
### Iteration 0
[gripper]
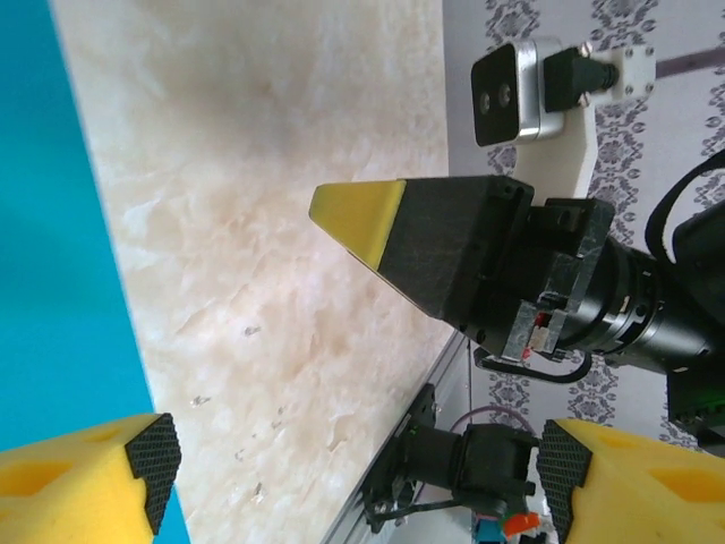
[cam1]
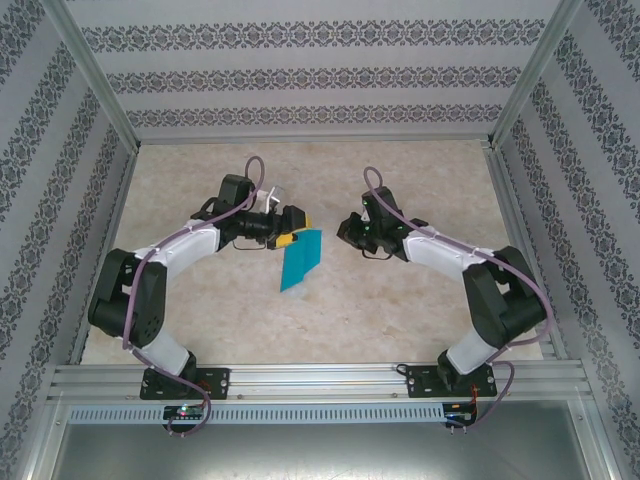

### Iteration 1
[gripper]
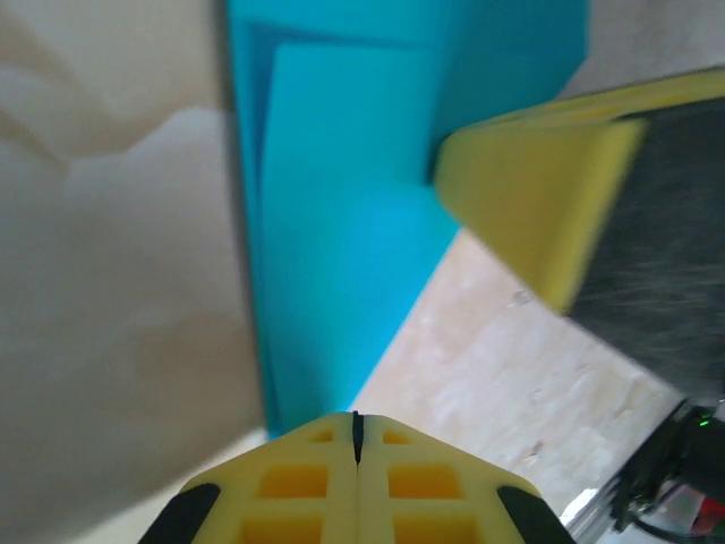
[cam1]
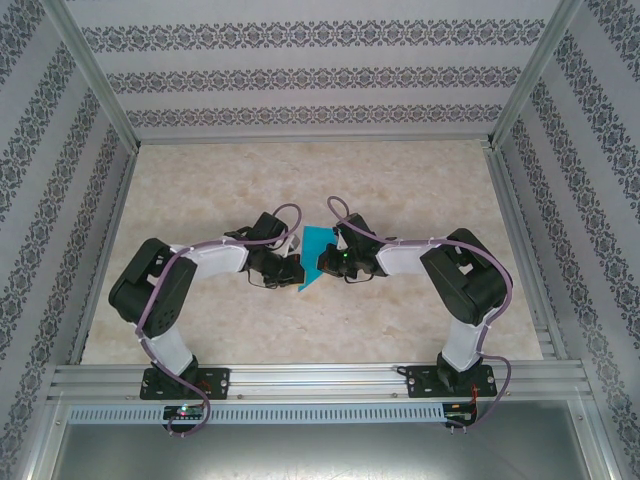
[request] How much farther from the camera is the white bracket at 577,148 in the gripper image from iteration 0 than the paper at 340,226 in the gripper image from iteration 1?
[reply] 0.091 metres
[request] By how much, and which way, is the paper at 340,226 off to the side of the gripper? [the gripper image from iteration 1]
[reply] 0.004 metres to the left
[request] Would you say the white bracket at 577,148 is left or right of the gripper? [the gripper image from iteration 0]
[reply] right
